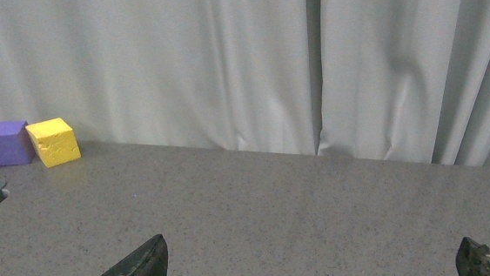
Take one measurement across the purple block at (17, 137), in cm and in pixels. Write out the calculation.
Actual size ≈ 7.4 cm
Opposite edges: (17, 121), (17, 164)
Size in pixels = 164 - 121 = 43 px
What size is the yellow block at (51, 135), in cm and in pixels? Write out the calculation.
Actual size ≈ 7.6 cm
Opposite edges: (47, 121), (60, 162)
Size in pixels = sqrt((60 - 47)^2 + (162 - 121)^2) = 43 px
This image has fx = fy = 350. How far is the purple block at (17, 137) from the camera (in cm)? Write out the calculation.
Distance = focal length * actual size / size in pixels = 350 * 7.4 / 43 = 60.2 cm
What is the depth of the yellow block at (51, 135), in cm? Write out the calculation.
Distance = focal length * actual size / size in pixels = 350 * 7.6 / 43 = 61.9 cm
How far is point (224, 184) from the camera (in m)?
0.599
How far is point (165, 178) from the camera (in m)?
0.601
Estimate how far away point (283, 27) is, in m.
0.553
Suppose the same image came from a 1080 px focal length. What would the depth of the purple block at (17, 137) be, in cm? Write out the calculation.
Distance = focal length * actual size / size in pixels = 1080 * 7.4 / 43 = 185.9 cm
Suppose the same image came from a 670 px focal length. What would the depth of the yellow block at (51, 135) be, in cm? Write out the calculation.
Distance = focal length * actual size / size in pixels = 670 * 7.6 / 43 = 118.4 cm
